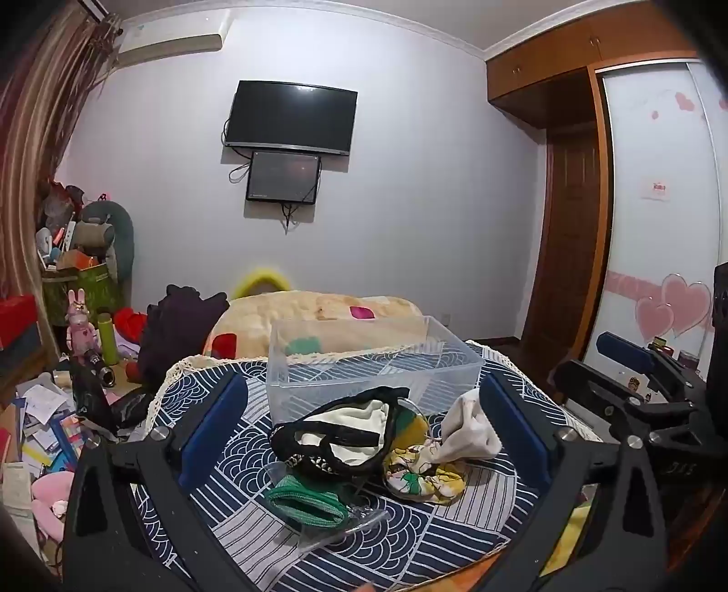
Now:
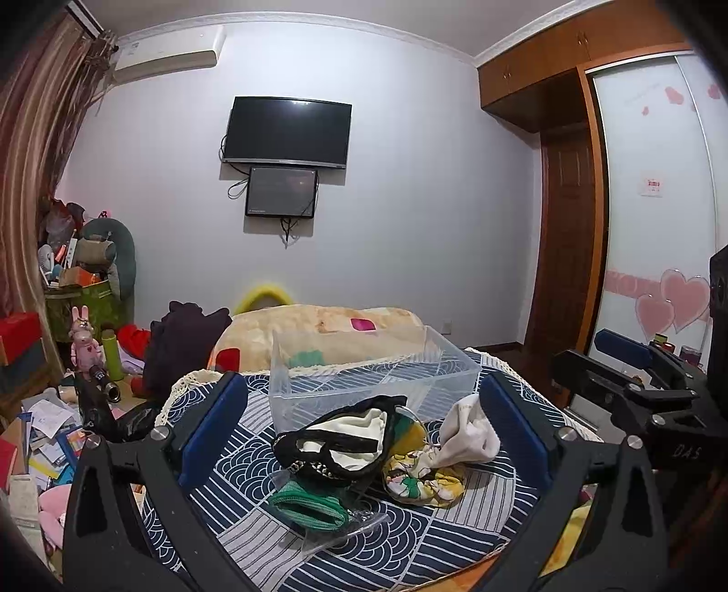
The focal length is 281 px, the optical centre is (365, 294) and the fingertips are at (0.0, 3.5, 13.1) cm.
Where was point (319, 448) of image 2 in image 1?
[319, 441]
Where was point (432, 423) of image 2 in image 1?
[433, 417]
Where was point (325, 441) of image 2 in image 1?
[325, 433]
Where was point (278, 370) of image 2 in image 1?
[275, 357]
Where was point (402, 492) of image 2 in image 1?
[403, 487]
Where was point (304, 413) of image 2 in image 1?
[302, 403]
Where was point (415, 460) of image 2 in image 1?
[416, 455]
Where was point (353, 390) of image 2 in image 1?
[352, 380]
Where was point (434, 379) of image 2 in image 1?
[435, 371]
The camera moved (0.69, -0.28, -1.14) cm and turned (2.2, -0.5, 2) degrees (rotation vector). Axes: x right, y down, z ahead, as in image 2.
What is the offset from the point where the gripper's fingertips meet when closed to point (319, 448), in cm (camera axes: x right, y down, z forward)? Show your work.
In image 1: (319, 441)
Lens distortion: too large to triangulate
Estimated depth ≈ 20.4 cm
Right of the camera ≈ -3.7 cm
Down from the camera ≈ 12.7 cm
Offset = (right, down, depth) − fingertips = (-3.7, 12.7, 20.4) − (0.0, 3.5, 13.1) = (-3.7, 9.2, 7.3) cm
Between the fingers? no
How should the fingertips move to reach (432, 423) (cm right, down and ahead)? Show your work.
In image 1: (433, 417)
Lens distortion: small
With the camera's turn undone = (433, 417) rotated by (-2.2, 0.5, -2) degrees = (441, 428)
Shift in x = 441 − 432 = 9 px, too small to triangulate
Estimated depth ≈ 32.6 cm
Right of the camera ≈ 8.7 cm
Down from the camera ≈ 16.6 cm
Offset = (right, down, depth) − fingertips = (8.7, 16.6, 32.6) − (0.0, 3.5, 13.1) = (8.7, 13.1, 19.5) cm
Between the fingers? no
